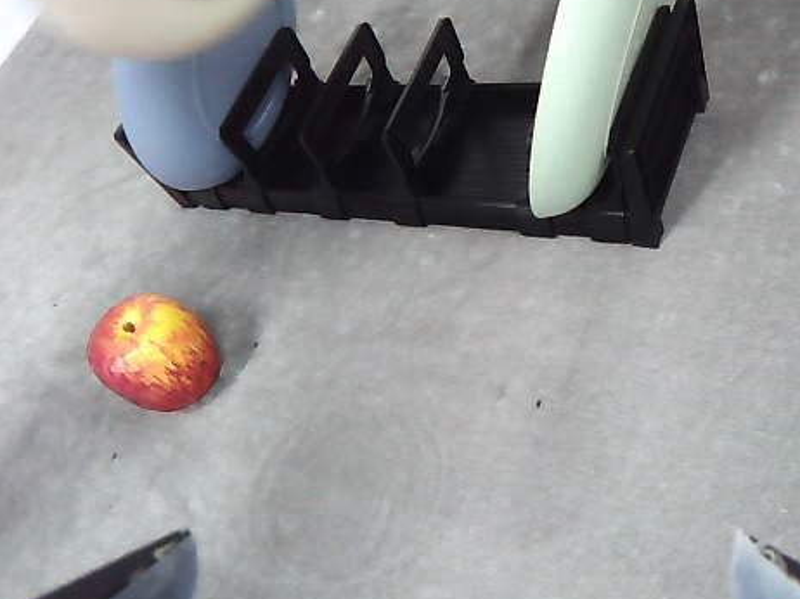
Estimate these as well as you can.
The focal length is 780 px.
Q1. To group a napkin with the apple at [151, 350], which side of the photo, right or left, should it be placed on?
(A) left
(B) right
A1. (A)

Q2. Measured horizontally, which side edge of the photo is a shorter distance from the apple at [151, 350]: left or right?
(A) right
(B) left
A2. (B)

